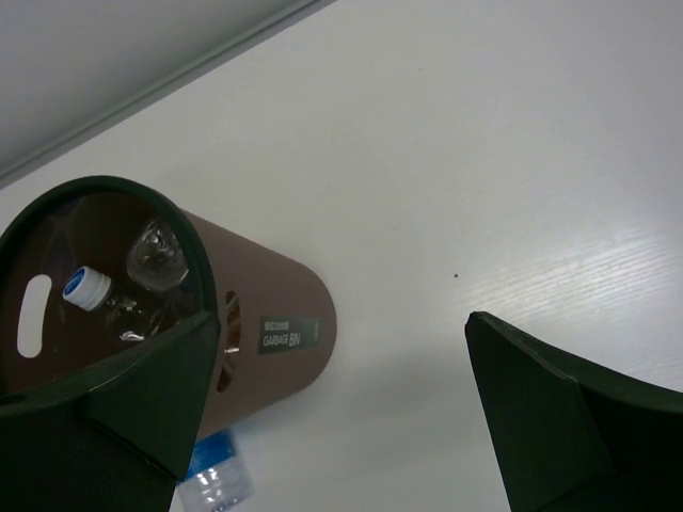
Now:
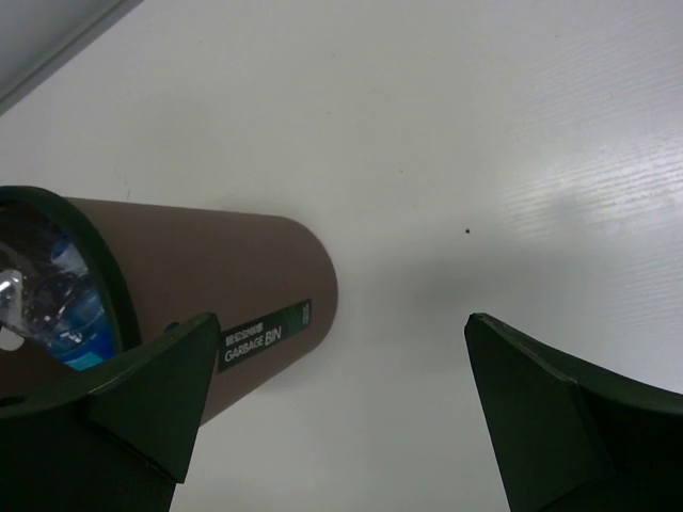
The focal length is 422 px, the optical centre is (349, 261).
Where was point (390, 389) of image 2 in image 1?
[394, 432]
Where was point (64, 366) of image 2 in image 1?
hidden
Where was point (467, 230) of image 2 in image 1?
[456, 275]
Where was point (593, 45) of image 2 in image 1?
[537, 133]
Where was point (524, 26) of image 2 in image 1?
[486, 120]
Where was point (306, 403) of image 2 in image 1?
[306, 461]
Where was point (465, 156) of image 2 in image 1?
[449, 215]
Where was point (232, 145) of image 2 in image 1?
[237, 215]
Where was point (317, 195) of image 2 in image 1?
[319, 254]
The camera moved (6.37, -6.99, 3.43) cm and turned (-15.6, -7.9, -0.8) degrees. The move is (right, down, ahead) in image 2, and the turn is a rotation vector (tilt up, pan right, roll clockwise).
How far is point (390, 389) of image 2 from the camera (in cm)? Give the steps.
Same point in image 1: (394, 432)
Lens distortion: small
Without the rotation = (394, 432) rotated by (15.6, 7.9, 0.8) degrees = (448, 312)
Disparity in y = 312 − 389 = -77 px
Pixels from centre = 312 − 261 = 51 px
Depth = (focal length × move down − pixels from centre × move ahead) ÷ disparity = (422 × (-6.99) − 51 × 3.43) ÷ (-77) = (-2949.78 − 174.93) ÷ (-77) = -3124.71 ÷ (-77) = 40.6 cm
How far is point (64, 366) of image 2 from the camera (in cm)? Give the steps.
Same point in image 1: hidden, so can't triangulate
Depth ≈ 32.1 cm
